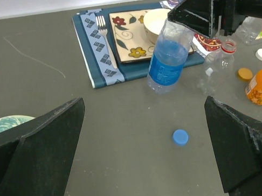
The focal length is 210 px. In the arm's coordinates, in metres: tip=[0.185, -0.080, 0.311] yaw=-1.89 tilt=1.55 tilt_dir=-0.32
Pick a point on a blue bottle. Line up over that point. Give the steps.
Blue bottle: pixel (167, 62)
Where the gripper would land: (132, 189)
Error right in the picture ≈ 0.049 m
Error up in the picture ≈ 0.167 m
Picture right, in the arm's axes = (cos(yaw), sin(yaw)) = (cos(-1.89), sin(-1.89)) = (-0.314, -0.949)
Picture up, in the arm's axes = (-sin(yaw), cos(yaw)) = (0.949, -0.314)
Move = error right * picture right + error up * picture up = 0.049 * (-0.314, -0.949) + 0.167 * (0.949, -0.314) = (0.143, -0.099) m
New position = tip + move = (0.185, -0.080) + (0.143, -0.099) = (0.328, -0.179) m
Length of the move = sqrt(0.143^2 + (-0.099)^2) = 0.174 m
Lined up before the move (within 0.02 m)? 0.174 >= 0.02, so no
